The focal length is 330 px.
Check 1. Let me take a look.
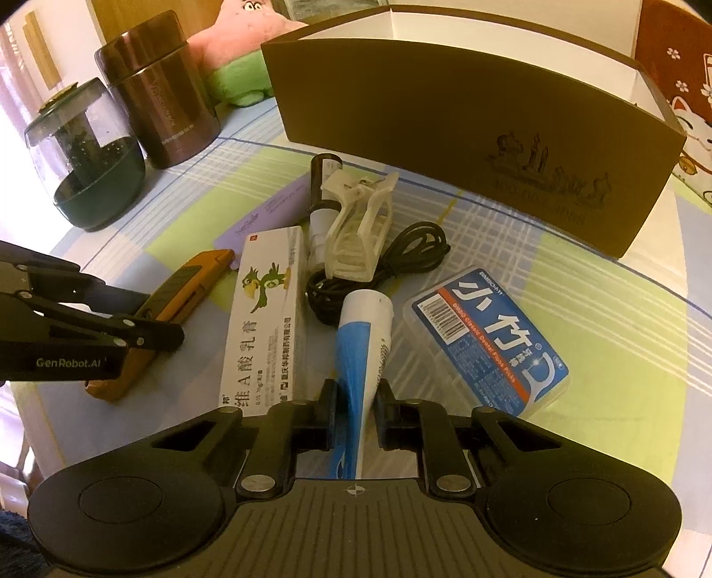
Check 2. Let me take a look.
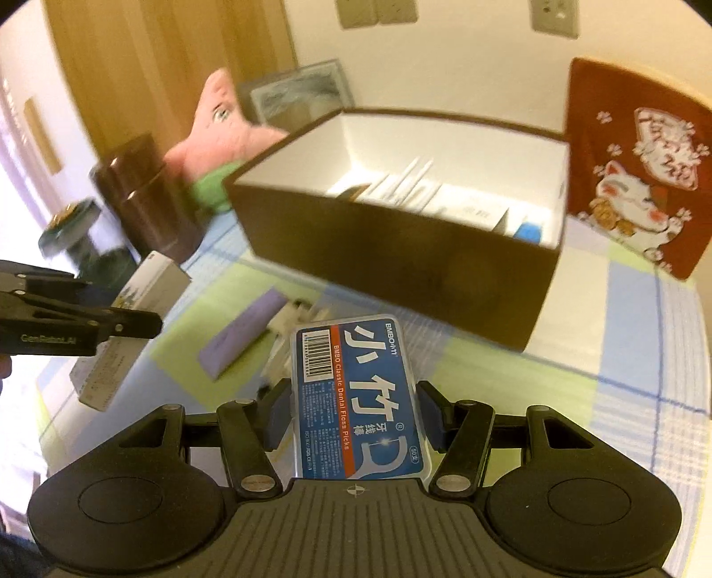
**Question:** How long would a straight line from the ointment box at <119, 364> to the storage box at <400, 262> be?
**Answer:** I get 23.5 centimetres.

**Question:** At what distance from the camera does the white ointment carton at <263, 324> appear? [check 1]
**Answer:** Roughly 17.1 centimetres.

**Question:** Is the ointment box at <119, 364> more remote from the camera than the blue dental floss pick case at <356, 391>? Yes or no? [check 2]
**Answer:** Yes.

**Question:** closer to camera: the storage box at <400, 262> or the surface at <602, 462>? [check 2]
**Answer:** The nearer one is the surface at <602, 462>.

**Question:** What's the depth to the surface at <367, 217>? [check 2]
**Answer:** 25.3 centimetres, roughly.

